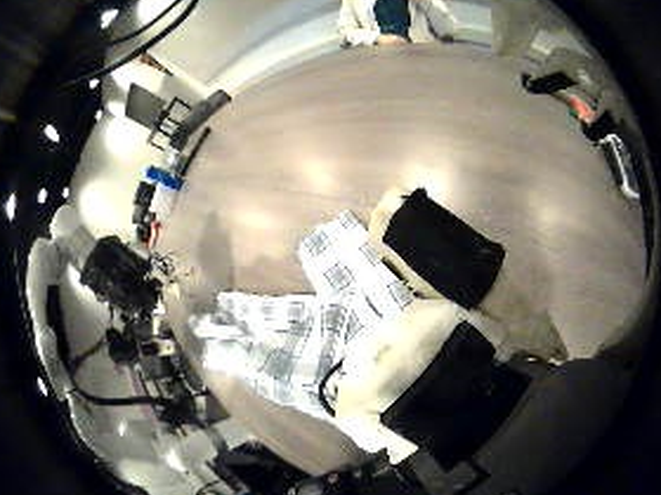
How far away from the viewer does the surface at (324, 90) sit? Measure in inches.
16 inches
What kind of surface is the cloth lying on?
A light wood-look tabletop
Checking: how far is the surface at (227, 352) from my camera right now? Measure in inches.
10 inches
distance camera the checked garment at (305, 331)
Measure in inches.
8 inches
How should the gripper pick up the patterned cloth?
Pinch it gently by an edge or a raised fold and lift slowly so that it doesn't snag or bunch up.
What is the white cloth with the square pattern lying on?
The table
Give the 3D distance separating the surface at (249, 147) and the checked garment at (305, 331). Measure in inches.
22 inches
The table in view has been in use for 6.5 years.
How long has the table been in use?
The table has been in use for 6.5 years.
